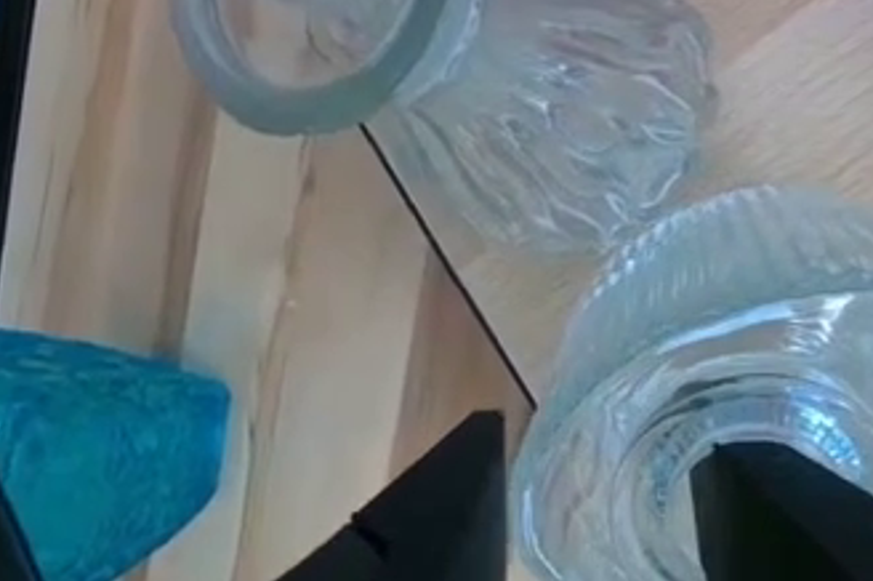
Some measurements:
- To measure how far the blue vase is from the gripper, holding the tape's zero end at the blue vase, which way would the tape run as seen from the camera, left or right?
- right
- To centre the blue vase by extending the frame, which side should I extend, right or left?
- left
